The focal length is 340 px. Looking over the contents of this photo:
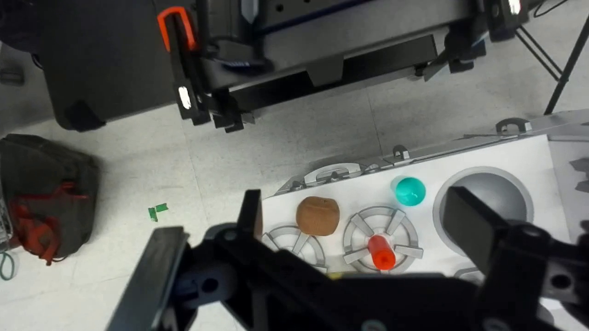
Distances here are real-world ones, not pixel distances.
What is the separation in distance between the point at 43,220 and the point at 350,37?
121.8 centimetres

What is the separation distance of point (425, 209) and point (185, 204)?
823 millimetres

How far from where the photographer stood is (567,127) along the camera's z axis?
0.586 metres

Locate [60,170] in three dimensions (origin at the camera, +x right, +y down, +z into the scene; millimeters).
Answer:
(-706, 13, 1020)

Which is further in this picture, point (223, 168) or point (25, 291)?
point (25, 291)

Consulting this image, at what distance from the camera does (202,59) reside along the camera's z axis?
32.6 centimetres

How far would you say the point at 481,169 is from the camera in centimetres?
59.7

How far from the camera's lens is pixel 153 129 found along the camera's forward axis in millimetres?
1155

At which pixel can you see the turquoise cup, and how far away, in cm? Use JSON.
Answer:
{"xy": [410, 189], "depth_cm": 54.7}

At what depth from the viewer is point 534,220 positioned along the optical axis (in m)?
0.599

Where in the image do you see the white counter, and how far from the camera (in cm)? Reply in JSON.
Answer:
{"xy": [364, 196], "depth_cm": 62.2}

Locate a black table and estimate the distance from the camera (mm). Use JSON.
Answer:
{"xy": [106, 69], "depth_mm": 345}

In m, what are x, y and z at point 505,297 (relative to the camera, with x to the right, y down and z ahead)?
(0.049, 0.031, 0.079)

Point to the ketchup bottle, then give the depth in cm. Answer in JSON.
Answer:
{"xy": [380, 253], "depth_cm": 52.9}

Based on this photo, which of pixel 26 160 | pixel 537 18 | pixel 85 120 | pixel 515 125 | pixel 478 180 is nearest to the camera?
pixel 85 120

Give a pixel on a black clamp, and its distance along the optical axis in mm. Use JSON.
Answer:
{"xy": [183, 69], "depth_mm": 309}

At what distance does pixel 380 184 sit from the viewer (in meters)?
0.617

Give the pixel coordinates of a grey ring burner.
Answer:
[301, 243]

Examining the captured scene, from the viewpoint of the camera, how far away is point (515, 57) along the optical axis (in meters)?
0.988

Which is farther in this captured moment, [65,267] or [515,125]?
[65,267]

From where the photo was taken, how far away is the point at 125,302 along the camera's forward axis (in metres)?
0.088

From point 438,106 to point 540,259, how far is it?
3.360 feet

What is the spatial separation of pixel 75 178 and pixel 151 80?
884 millimetres
